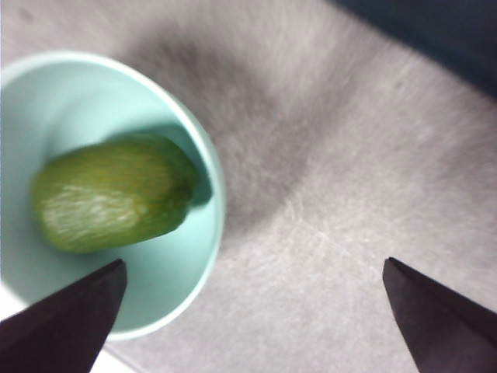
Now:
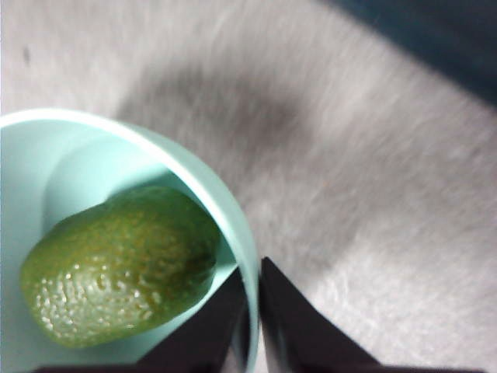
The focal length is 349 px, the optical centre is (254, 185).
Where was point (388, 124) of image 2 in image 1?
[330, 64]
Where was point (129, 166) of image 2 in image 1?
[116, 104]
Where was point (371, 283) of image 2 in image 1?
[321, 201]
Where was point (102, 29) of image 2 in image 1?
out of view
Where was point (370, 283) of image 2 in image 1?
[320, 201]
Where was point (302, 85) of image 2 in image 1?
[260, 33]
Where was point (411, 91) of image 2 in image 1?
[346, 35]
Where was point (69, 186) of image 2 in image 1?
[64, 121]
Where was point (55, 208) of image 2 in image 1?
[52, 141]
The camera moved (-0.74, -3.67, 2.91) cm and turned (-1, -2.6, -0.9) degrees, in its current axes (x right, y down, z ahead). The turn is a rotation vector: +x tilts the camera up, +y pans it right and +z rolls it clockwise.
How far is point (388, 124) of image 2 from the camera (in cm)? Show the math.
Same point in image 1: (330, 64)
Lens distortion: small
Without the rotation = (330, 64) rotated by (1, 2.6, 0.9) degrees = (349, 57)
Parallax in y = 57 - 124 = -67 px
Pixels from centre = 57 - 185 = -128 px
Depth = (focal length · move down - pixels from centre · move ahead) / parallax = (349 · (-3.67) - (-128) · 2.91) / (-67) = (-1280.83 - (-372.48)) / (-67) = -908.35 / (-67) = 13.6 cm
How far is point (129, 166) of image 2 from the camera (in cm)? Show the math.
Same point in image 1: (116, 104)
Lens distortion: small
Without the rotation = (116, 104) rotated by (1, 2.6, 0.9) degrees = (135, 97)
Parallax in y = 97 - 166 = -69 px
Pixels from centre = 97 - 185 = -88 px
Depth = (focal length · move down - pixels from centre · move ahead) / parallax = (349 · (-3.67) - (-88) · 2.91) / (-69) = (-1280.83 - (-256.08)) / (-69) = -1024.75 / (-69) = 14.9 cm
